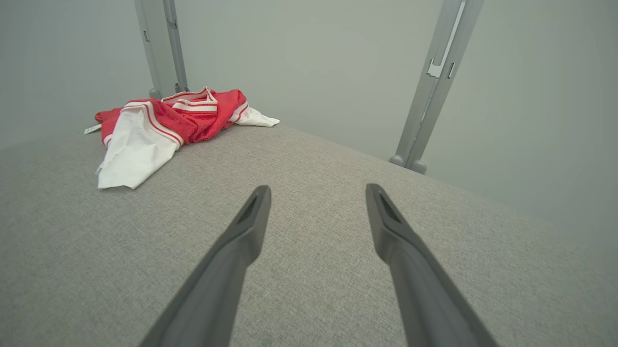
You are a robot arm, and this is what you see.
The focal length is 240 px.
Question: Which of the surface at [323, 124] or the surface at [568, 133] is the shorter distance from the camera? Answer in a sentence.
Answer: The surface at [568, 133] is closest.

Question: Is the surface at [138, 15] farther from the camera than the surface at [433, 200], or is it the other way around? Answer in a sentence.
Answer: The surface at [138, 15] is farther.

Question: Which is further off, the surface at [290, 306] or the surface at [474, 53]? Answer in a sentence.
Answer: I'd go with the surface at [474, 53].

Question: Estimate the camera's range to the surface at [454, 78]. [centimeters] Tell me briefly.
Answer: 56.1 cm, roughly.

Question: distance between the surface at [433, 200] and the surface at [568, 133] in centimeters? Tell me briefly.
Answer: ~44.0 cm

